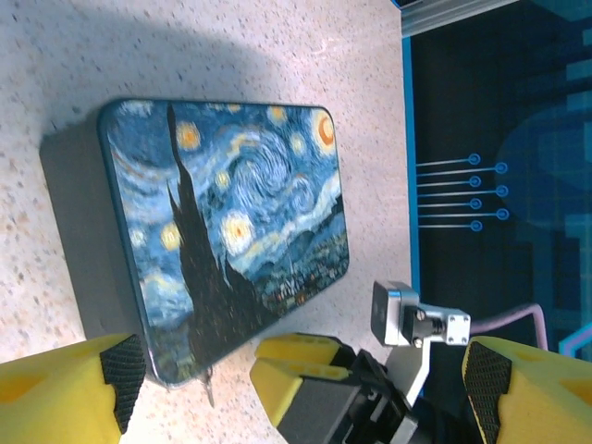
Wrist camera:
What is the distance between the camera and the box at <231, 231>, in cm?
19.4

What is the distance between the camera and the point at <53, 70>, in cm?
19.0

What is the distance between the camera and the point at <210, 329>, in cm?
18.0

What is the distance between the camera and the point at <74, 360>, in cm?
7.4

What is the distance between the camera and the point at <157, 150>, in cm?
16.2

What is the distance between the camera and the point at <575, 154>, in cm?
51.9

